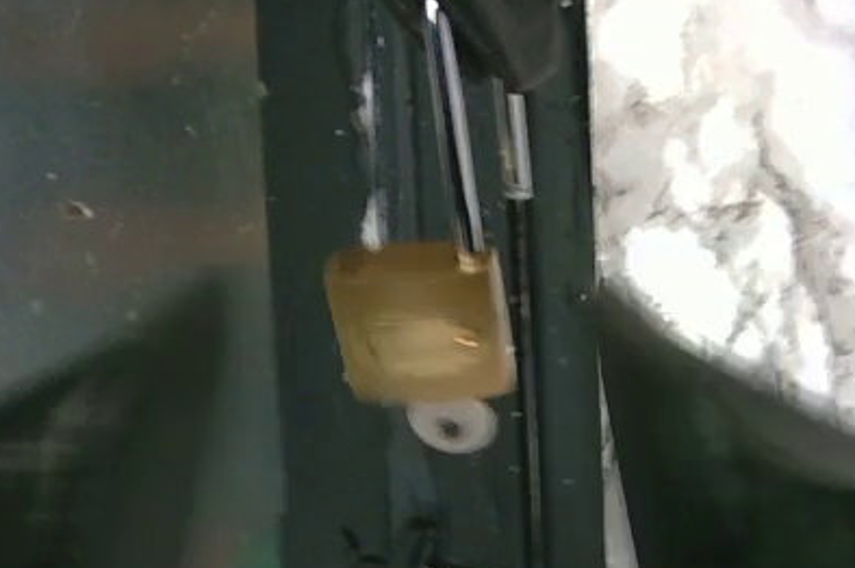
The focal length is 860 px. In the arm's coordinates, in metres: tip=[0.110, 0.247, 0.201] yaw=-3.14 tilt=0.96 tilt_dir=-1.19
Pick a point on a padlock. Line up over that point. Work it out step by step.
Padlock: at (419, 311)
Where the gripper would land: (407, 299)
Error right in the image ≈ 0.005 m
Error up in the image ≈ -0.002 m
Image right, in the arm's axes = (cos(yaw), sin(yaw)) = (cos(-3.14), sin(-3.14)) = (-1.000, -0.002)
Image up, in the arm's axes = (-sin(yaw), cos(yaw)) = (0.002, -1.000)
Move = error right · image right + error up · image up = 0.005 · (-1.000, -0.002) + (-0.002) · (0.002, -1.000) = (-0.005, 0.002) m
Target = tip + move = (0.110, 0.247) + (-0.005, 0.002) = (0.105, 0.249) m
Distance to move = √((-0.005)² + 0.002²) = 0.005 m
Already lined up (within 0.02 m)? 0.005 < 0.02, so yes
